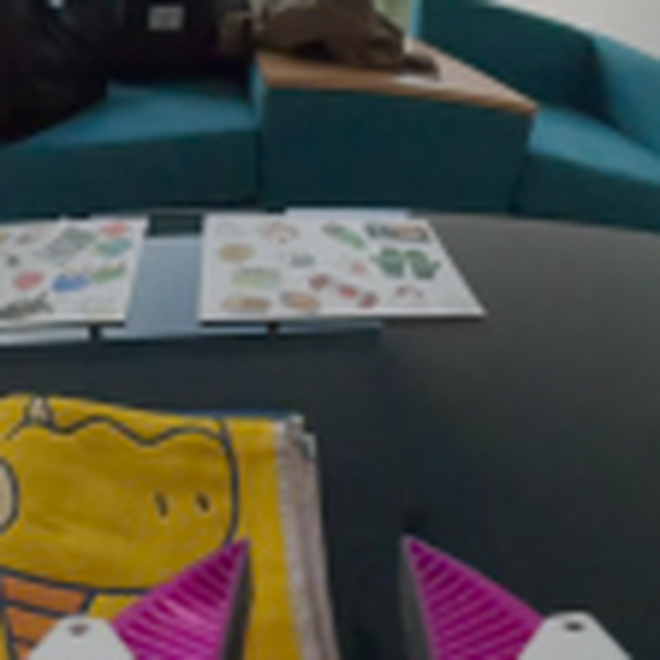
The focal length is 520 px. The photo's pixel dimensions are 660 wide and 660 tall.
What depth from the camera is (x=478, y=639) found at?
95 mm

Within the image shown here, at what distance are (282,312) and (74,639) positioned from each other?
289 mm

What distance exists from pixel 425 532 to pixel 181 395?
156mm

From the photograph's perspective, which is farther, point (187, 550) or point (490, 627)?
point (187, 550)

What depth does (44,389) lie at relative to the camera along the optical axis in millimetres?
281

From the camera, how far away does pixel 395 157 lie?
78.9cm

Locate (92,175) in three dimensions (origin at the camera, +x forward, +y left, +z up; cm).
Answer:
(71.1, 36.0, 23.8)

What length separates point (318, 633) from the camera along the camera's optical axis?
17.6 cm

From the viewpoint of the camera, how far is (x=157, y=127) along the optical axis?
0.738m

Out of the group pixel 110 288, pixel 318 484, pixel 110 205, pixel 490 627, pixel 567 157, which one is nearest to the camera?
pixel 490 627

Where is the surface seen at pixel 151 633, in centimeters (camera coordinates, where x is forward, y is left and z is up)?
(9.4, 3.8, -6.6)

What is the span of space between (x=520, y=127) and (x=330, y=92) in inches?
13.03

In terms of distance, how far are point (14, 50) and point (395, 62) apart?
0.627m

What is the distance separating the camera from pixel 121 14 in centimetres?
92.3

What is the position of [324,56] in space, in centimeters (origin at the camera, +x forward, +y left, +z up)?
(80.5, 0.8, 46.9)

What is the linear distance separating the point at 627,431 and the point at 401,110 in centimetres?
60.0

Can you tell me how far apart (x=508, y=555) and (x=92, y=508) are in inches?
7.86

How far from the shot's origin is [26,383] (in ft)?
0.927

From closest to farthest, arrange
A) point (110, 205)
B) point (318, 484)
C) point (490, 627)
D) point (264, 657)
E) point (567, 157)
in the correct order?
point (490, 627), point (264, 657), point (318, 484), point (110, 205), point (567, 157)

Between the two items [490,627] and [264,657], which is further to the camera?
[264,657]

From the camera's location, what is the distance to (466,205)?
86.5cm

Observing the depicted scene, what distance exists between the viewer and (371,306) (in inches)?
14.94

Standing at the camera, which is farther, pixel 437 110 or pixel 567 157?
pixel 567 157
